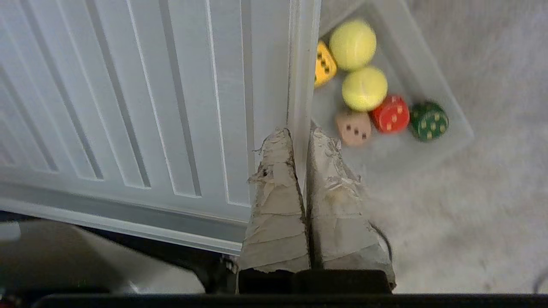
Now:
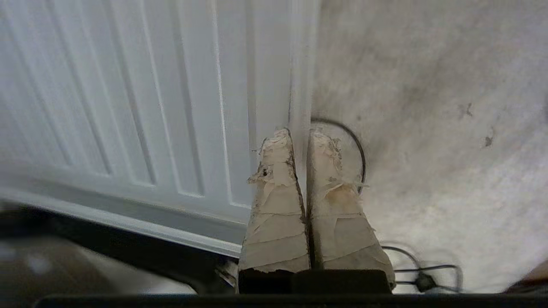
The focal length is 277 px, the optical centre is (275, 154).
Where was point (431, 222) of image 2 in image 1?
out of view
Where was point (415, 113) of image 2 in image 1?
[447, 248]
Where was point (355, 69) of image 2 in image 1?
[422, 205]
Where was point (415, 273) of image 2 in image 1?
out of view
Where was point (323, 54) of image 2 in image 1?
[403, 188]
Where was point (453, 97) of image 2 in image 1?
[478, 246]
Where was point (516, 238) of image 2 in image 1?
out of view
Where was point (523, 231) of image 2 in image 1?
out of view
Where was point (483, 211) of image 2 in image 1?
out of view
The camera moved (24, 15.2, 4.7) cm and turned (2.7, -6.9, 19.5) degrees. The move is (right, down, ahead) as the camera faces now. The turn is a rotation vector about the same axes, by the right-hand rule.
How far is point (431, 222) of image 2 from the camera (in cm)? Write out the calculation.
Match in image 1: out of view, so can't triangulate
Depth ≈ 56.9 cm
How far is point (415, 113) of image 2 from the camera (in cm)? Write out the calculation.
Match in image 1: (447, 248)
Lens distortion: small
Corrected for the turn = (447, 248) rotated by (-2.7, 6.9, -19.5) degrees = (527, 196)
Disparity in x = 527 - 415 = 112 px
Pixels from centre = 527 - 275 = 252 px
Depth = (focal length · move right - pixels from centre · move ahead) / disparity = (277 · 24 - 252 · 4.7) / 112 = (6648 - 1184.4) / 112 = 5463.6 / 112 = 48.8 cm
